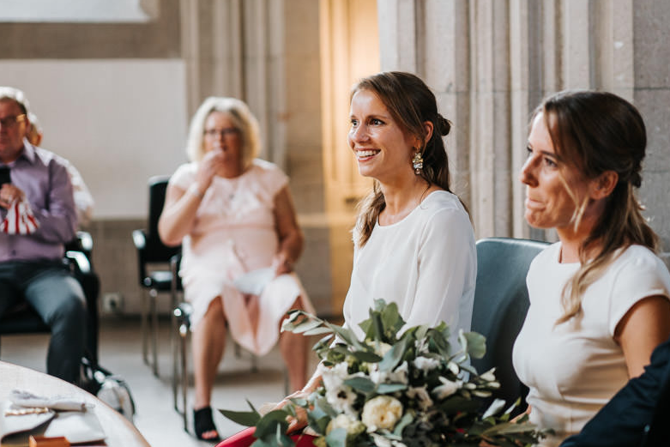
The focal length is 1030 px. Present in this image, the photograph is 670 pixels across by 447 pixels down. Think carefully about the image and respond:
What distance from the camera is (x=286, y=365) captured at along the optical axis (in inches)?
185

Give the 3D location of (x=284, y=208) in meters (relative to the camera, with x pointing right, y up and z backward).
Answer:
(-0.24, 0.07, -4.93)

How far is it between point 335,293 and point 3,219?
3.15 m

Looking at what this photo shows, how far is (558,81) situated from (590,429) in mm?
1922

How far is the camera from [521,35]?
334cm

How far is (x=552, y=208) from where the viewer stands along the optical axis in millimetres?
1866

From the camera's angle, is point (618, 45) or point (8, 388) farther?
point (618, 45)

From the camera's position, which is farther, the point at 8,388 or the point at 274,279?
the point at 274,279

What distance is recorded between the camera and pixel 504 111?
343 cm

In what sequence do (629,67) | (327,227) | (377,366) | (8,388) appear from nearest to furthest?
(377,366) < (8,388) < (629,67) < (327,227)

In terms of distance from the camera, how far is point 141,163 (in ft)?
23.5

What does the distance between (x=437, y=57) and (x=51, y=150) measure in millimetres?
4261

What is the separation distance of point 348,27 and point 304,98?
24.0 inches

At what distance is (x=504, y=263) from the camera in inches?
94.7

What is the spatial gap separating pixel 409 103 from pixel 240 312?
2.37 m

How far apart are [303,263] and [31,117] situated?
243cm

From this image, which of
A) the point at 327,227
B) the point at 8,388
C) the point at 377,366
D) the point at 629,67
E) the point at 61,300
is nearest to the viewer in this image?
the point at 377,366

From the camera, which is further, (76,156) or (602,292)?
(76,156)

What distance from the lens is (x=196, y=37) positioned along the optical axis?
7.10 meters

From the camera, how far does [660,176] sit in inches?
128

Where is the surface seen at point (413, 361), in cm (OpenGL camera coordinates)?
(12, -22, -161)

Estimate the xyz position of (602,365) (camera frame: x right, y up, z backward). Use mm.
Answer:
(467, -247, -1781)

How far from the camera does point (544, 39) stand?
3.35 meters
